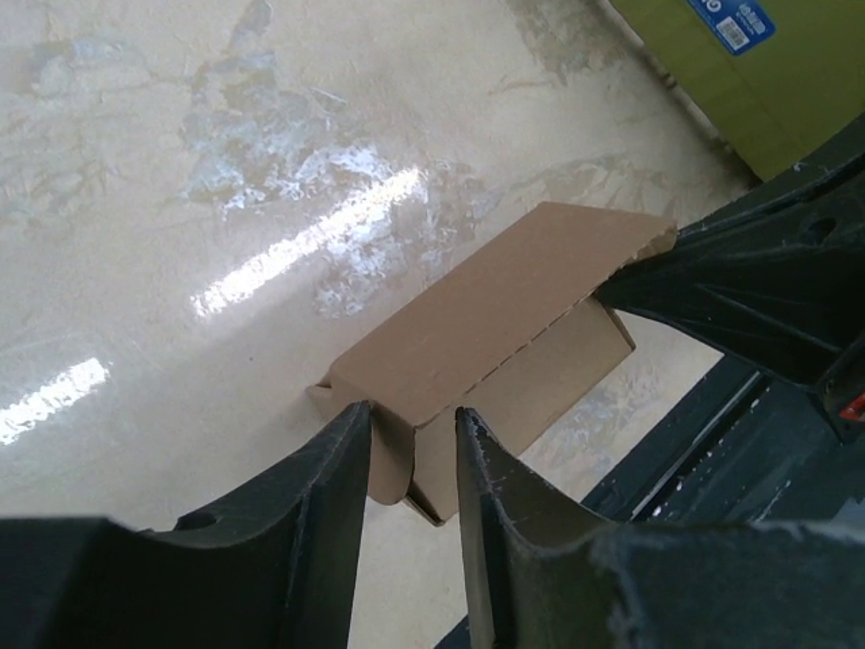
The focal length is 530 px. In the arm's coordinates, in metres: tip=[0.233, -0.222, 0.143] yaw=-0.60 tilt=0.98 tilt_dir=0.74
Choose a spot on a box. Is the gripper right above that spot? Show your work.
Box: pixel (508, 338)
Going straight down, the gripper lands at: (411, 415)
Offset right in the picture ≈ 0.027 m
Offset up in the picture ≈ 0.021 m
Picture right, in the arm's axes = (cos(yaw), sin(yaw)) = (cos(-0.60), sin(-0.60)) = (0.825, -0.565)
Picture up, in the arm's axes = (-sin(yaw), cos(yaw)) = (0.565, 0.825)
Move = offset right × picture right + offset up × picture up = 0.027 × (0.825, -0.565) + 0.021 × (0.565, 0.825) = (0.034, 0.002) m
New position = tip + move = (0.233, -0.222) + (0.034, 0.002) = (0.267, -0.220) m
Distance to move = √(0.034² + 0.002²) = 0.034 m
Lined up (within 0.02 m)? 0.034 ≥ 0.02, so no
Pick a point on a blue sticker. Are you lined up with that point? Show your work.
Blue sticker: pixel (739, 23)
Going straight down, the gripper lands at: (411, 415)
Offset right in the picture ≈ 0.201 m
Offset up in the picture ≈ 0.204 m
Picture right, in the arm's axes = (cos(yaw), sin(yaw)) = (cos(-0.60), sin(-0.60)) = (0.825, -0.565)
Picture up, in the arm's axes = (-sin(yaw), cos(yaw)) = (0.565, 0.825)
Move = offset right × picture right + offset up × picture up = 0.201 × (0.825, -0.565) + 0.204 × (0.565, 0.825) = (0.281, 0.055) m
New position = tip + move = (0.233, -0.222) + (0.281, 0.055) = (0.514, -0.167) m
Distance to move = √(0.281² + 0.055²) = 0.286 m
Lined up (within 0.02 m)? 0.286 ≥ 0.02, so no
